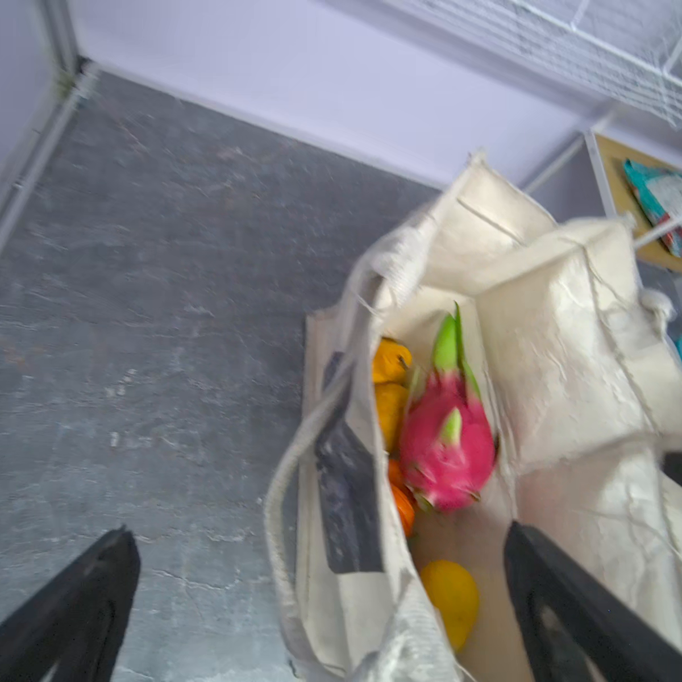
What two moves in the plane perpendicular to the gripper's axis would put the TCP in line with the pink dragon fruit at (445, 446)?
12.1 cm to the right, 14.8 cm down.
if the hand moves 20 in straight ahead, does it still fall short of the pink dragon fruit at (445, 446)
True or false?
False.
